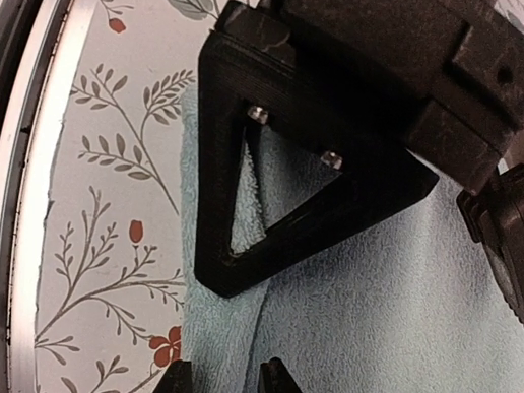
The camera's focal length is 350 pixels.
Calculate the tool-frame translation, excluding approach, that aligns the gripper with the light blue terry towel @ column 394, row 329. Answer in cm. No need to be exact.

right 7 centimeters and down 2 centimeters

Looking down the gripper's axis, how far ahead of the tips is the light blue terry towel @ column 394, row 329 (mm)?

30 millimeters

